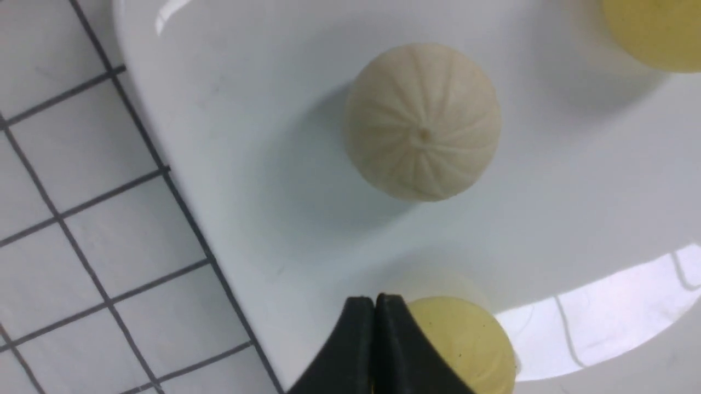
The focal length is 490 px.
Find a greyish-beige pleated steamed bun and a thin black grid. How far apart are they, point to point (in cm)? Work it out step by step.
Greyish-beige pleated steamed bun: pixel (422, 123), depth ≈ 14.1 cm
Thin black grid: pixel (82, 164), depth ≈ 20.0 cm
Difference in the image plane ≈ 12.8 cm
Depth difference = 20.0 - 14.1 = 5.9 cm
Distance = √(difference in the image plane² + depth difference²) = √(12.8² + 5.9²) = 14.1 cm
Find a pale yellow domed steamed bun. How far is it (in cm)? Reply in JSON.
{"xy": [471, 339], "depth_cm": 17.3}
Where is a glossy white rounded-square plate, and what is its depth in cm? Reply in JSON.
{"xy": [247, 164], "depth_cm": 18.4}
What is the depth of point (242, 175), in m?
0.184
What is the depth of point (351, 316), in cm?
10.2
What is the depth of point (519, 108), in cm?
18.1
